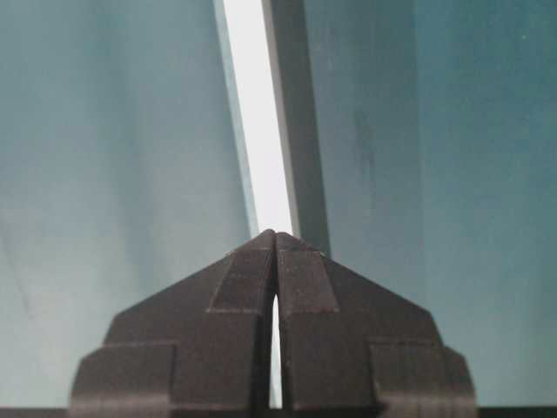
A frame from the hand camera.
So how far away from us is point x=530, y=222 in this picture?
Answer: 28.2 cm.
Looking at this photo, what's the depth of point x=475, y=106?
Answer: 26.6 cm.
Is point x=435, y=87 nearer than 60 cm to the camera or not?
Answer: Yes.
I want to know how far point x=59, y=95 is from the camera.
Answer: 27.6 cm.
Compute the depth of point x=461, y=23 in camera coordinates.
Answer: 25.4 cm.
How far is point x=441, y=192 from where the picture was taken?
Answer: 28.4 cm.
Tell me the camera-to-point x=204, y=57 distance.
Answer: 26.7 cm.
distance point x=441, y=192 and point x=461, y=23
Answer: 8.0 cm.
